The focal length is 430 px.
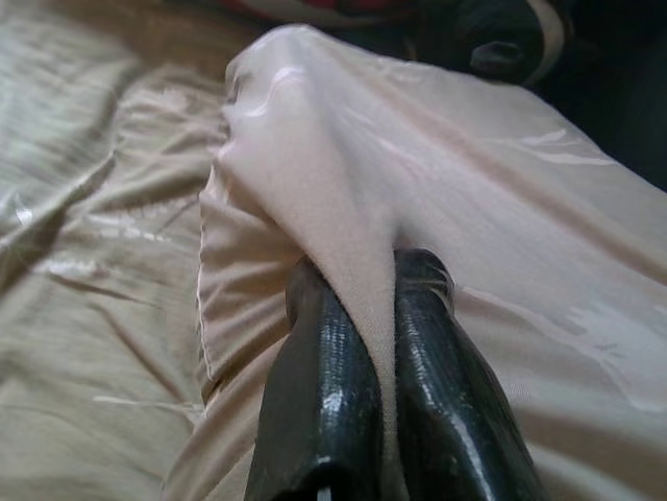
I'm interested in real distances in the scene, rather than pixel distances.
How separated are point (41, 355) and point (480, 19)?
0.565 metres

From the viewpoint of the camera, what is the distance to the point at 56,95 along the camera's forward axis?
1.361 ft

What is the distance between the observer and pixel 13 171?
1.155 ft

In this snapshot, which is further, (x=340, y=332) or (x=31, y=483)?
(x=31, y=483)

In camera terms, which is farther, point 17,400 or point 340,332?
point 17,400

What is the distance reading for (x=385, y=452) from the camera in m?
0.058

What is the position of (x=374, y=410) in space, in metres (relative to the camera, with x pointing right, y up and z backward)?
(0.005, -0.022, -0.057)

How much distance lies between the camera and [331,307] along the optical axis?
68 millimetres

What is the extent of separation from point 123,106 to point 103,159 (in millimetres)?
79

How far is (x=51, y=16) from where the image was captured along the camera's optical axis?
1.536ft

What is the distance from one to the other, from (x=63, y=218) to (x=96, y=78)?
188mm

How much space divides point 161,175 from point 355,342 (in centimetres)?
39.6

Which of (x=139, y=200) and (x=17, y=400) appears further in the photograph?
(x=139, y=200)

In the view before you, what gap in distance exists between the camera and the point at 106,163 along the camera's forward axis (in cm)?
39.5

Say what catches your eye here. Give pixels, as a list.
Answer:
- cloth [354,219]

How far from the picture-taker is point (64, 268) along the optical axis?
1.077 ft

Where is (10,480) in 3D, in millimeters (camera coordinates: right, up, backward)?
(-197, -138, -252)

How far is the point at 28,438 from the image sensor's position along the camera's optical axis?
26.5cm
